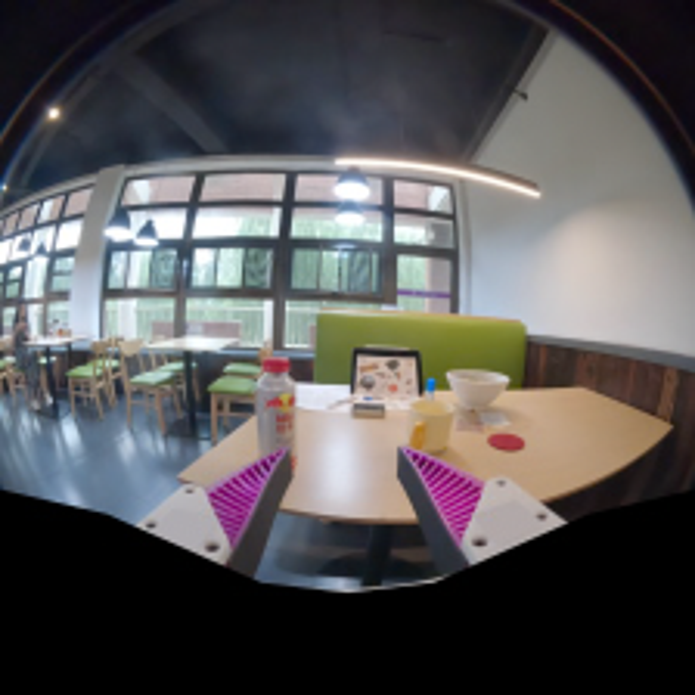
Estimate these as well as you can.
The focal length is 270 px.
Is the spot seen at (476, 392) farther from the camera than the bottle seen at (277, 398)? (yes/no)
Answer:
Yes
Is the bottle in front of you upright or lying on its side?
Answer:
The bottle is standing upright.
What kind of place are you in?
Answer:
A cafe or canteen-style dining area
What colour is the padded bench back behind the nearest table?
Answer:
Green
